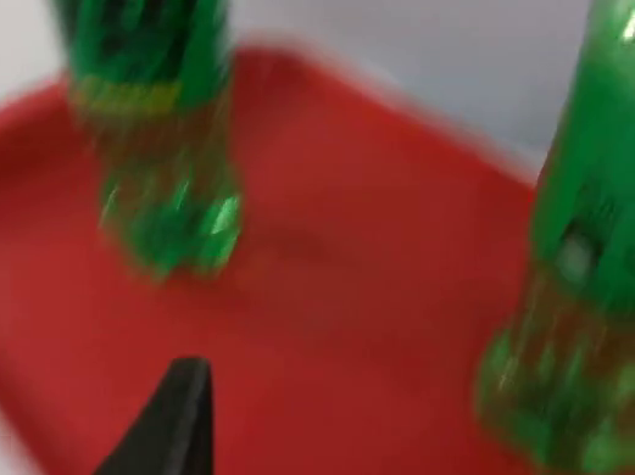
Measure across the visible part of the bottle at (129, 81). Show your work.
Physical span ≈ 5.5 cm
Opposite edges: (70, 85), (230, 76)
Apparent span = √((230 − 70)² + (85 − 76)²) = 160 px
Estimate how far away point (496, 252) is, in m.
0.321
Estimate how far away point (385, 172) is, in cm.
36.4
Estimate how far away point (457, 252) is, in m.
0.322
